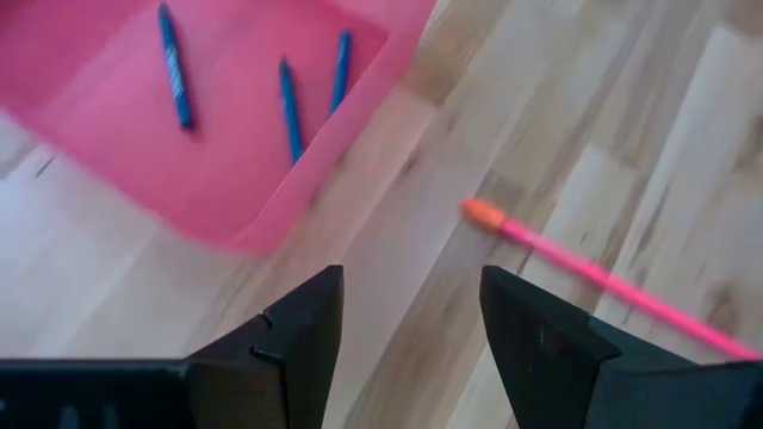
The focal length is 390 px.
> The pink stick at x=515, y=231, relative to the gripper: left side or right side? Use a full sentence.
To grasp the pink stick at x=515, y=231, the jaws have to slide right.
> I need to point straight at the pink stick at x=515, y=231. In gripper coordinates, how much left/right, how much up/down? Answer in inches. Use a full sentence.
The alignment correction needed for the pink stick at x=515, y=231 in the end effector's frame is 2.5 in to the right and 1.0 in down.
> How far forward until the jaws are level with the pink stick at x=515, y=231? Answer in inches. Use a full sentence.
The gripper's remaining advance to be level with the pink stick at x=515, y=231 is 4.1 in.
